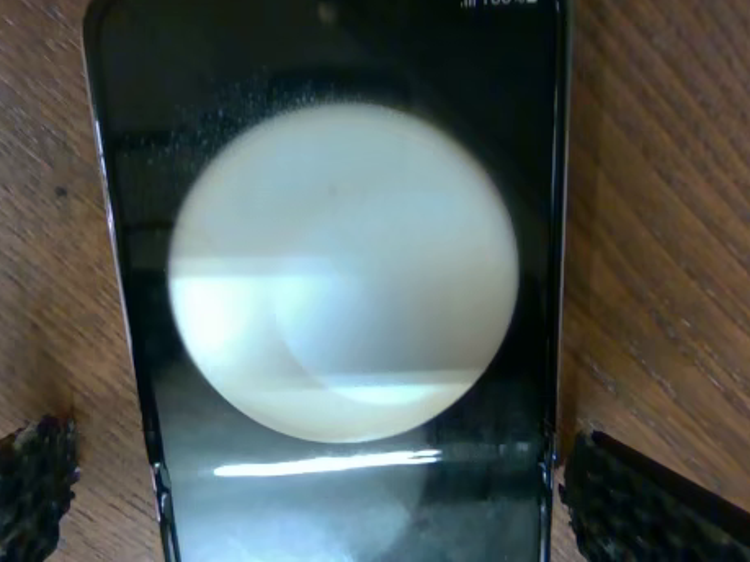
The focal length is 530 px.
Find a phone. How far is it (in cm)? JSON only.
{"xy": [301, 95], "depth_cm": 9.0}
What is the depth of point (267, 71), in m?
0.089
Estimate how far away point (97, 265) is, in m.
0.103
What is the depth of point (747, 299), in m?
0.108
